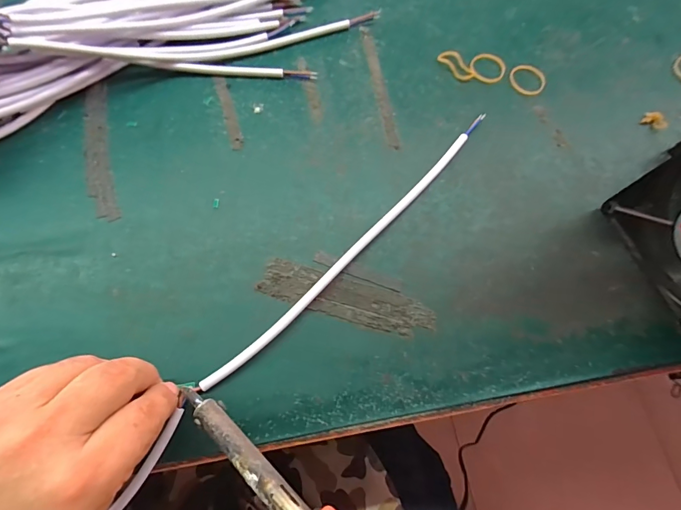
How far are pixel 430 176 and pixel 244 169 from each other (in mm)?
145

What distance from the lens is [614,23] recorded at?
0.390 m

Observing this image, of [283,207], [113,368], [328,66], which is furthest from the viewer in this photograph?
[328,66]

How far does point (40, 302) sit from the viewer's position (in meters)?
0.242

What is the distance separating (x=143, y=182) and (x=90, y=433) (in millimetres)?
181

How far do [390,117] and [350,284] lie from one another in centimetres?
15.1

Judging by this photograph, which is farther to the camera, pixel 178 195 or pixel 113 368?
pixel 178 195

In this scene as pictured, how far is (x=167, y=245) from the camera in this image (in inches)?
10.44

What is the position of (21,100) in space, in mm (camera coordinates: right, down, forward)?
(-250, -121, 283)

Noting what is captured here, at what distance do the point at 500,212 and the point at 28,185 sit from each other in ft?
1.177

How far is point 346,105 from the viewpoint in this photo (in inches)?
12.79

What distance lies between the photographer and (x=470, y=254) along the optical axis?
287 millimetres

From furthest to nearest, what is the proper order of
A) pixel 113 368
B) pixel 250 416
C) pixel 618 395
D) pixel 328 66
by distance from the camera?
pixel 618 395
pixel 328 66
pixel 250 416
pixel 113 368

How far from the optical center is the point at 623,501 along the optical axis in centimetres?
103.2

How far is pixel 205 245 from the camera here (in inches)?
10.58

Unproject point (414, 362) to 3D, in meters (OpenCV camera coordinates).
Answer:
(0.048, 0.071, 0.255)

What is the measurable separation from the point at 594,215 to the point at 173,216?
12.63 inches

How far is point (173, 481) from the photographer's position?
1.213 feet

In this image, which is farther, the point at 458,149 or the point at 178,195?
the point at 458,149

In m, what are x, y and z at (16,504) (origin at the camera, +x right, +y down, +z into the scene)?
(-0.125, 0.096, 0.139)

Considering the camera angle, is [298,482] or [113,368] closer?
[113,368]

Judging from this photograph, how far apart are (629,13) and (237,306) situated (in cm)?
46.7

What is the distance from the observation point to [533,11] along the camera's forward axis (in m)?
0.387
